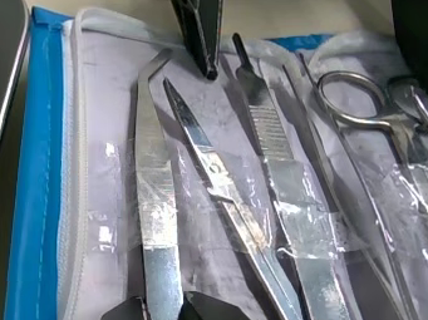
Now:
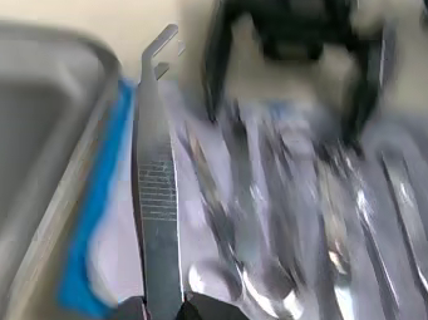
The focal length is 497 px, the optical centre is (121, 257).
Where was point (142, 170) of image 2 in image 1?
moved
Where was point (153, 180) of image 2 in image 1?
moved
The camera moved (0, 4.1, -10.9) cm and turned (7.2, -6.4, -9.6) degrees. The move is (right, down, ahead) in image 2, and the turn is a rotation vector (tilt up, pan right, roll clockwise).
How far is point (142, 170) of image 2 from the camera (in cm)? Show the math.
Same point in image 1: it moved, so can't triangulate
Depth by eye ≈ 11.8 cm
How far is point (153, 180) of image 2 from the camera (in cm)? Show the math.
Same point in image 1: it moved, so can't triangulate
Depth by eye ≈ 11.7 cm
